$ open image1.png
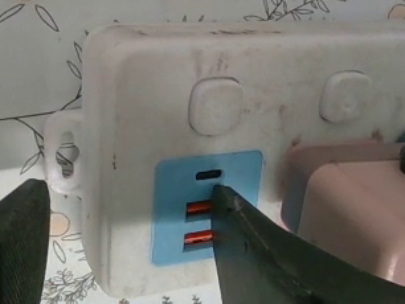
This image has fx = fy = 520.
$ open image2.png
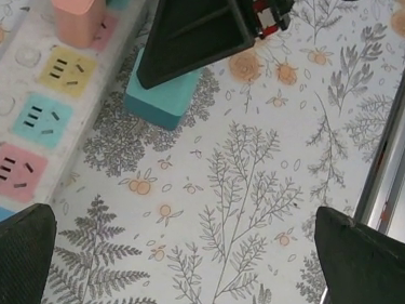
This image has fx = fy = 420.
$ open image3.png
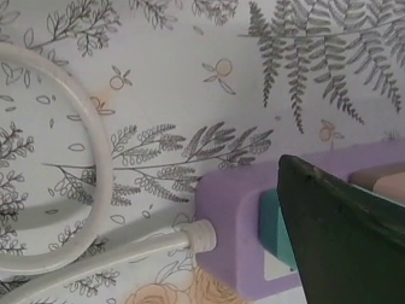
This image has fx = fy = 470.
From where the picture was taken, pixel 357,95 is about 264 mm away.
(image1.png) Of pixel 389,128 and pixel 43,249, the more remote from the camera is pixel 389,128.
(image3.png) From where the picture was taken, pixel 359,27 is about 256 mm away.
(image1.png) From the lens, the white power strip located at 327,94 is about 155 mm away.
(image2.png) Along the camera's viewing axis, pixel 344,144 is 373 mm out.
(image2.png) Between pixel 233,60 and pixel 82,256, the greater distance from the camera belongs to pixel 233,60.
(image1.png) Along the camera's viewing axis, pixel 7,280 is 98 mm out.
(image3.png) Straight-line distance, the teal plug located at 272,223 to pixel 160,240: 49 mm.
